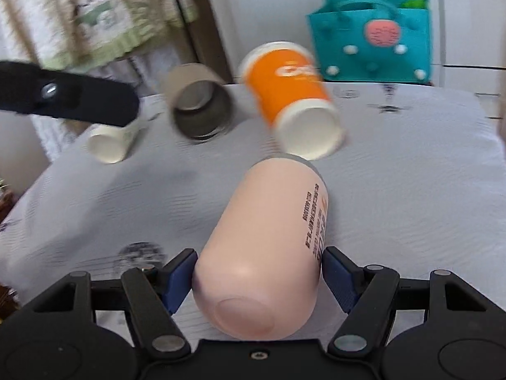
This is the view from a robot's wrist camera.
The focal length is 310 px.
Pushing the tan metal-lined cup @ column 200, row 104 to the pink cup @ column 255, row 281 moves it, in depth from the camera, closer
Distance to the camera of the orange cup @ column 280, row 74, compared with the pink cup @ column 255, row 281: farther.
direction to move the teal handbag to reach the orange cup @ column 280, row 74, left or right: left
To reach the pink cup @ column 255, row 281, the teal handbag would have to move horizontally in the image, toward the left.
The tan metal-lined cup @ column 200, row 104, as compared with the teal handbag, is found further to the left in the image.
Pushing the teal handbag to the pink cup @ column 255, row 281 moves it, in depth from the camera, closer
